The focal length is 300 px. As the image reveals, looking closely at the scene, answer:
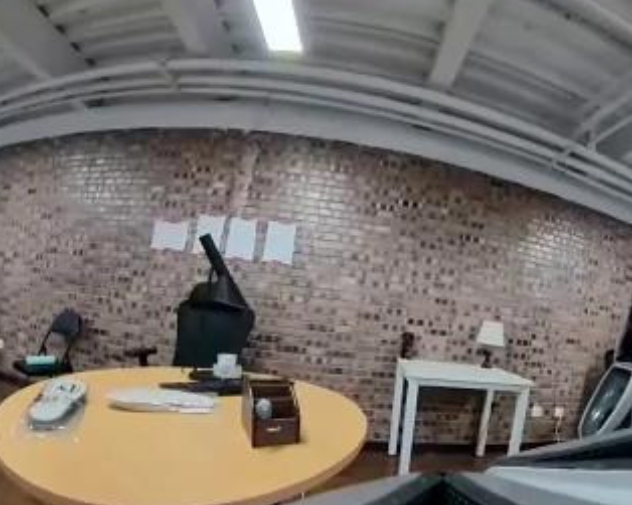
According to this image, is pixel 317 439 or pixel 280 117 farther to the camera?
pixel 280 117

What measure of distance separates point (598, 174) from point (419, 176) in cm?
159.8

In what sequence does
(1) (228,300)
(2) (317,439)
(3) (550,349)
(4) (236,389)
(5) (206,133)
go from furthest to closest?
(5) (206,133) > (3) (550,349) > (1) (228,300) > (4) (236,389) > (2) (317,439)

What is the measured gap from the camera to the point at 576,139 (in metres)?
1.882

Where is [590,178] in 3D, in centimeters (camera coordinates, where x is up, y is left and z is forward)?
(84.5, -233.1, 202.2)

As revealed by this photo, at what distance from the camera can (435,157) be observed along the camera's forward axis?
2.437 metres

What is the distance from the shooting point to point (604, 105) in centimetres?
156.9

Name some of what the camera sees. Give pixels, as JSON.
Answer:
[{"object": "table", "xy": [158, 449]}]

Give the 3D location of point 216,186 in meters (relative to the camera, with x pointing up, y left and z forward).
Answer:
(0.529, 0.793, 2.592)

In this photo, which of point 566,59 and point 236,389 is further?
point 566,59

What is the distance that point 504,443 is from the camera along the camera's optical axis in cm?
185.6

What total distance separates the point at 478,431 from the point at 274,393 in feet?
6.928

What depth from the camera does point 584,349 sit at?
191.0 centimetres

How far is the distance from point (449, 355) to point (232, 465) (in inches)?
79.87

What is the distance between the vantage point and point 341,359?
7.225 ft

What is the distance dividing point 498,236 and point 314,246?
149.1 cm

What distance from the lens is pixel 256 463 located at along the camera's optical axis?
1.652ft

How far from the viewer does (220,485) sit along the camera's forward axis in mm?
419
